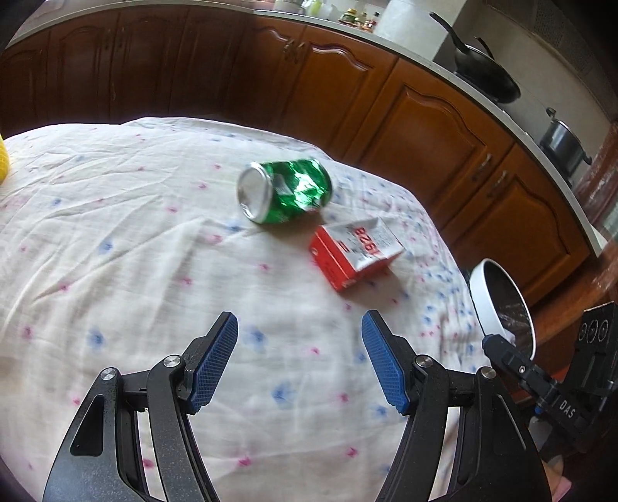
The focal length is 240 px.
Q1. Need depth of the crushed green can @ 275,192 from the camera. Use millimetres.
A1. 182 millimetres

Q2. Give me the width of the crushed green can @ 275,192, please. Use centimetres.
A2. 8.6 centimetres

